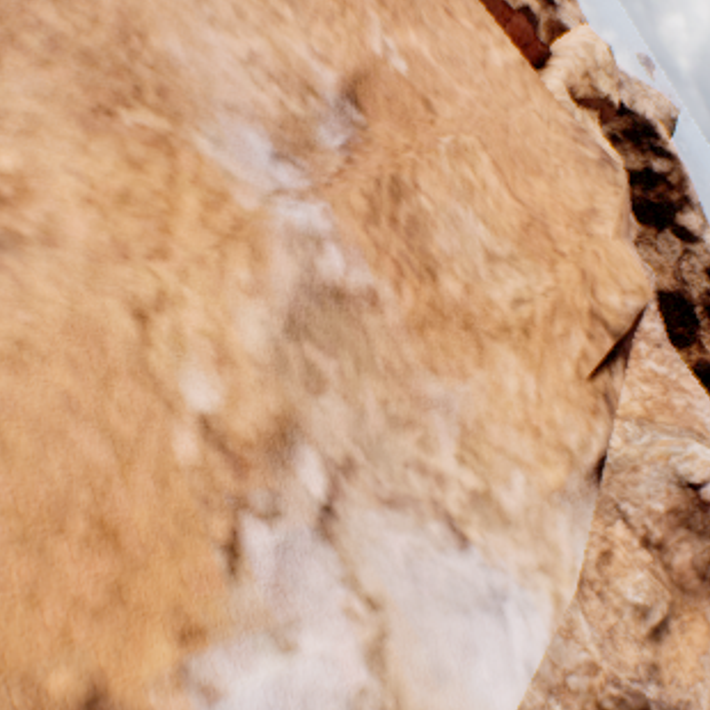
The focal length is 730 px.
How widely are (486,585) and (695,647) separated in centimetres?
1957

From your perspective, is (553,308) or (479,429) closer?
(479,429)

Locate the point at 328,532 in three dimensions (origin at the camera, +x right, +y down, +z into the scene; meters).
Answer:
(-0.15, 1.03, 4.30)

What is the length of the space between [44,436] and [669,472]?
74.2ft

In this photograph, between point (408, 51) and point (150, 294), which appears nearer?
point (150, 294)

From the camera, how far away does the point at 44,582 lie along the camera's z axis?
2665 millimetres

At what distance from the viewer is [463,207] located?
7130mm

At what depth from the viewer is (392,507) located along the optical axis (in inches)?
192

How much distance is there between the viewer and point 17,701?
7.85ft

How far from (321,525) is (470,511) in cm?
156

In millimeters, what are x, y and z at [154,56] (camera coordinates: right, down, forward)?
(-1418, -2123, 5104)

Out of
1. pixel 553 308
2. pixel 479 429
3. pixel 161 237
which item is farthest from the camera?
pixel 553 308

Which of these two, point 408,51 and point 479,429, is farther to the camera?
point 408,51

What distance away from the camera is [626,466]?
22.8 metres

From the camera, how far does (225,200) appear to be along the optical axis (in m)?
4.83

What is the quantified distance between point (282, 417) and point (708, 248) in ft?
177

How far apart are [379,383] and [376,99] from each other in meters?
2.77

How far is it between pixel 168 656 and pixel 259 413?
1.55 m

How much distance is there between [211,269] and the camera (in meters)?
4.54

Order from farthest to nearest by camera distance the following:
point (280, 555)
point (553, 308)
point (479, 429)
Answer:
point (553, 308) > point (479, 429) > point (280, 555)

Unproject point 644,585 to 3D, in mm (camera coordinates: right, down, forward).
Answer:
(8153, 6444, 20975)

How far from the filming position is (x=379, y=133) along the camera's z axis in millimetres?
6347

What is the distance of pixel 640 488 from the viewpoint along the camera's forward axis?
22.4 metres
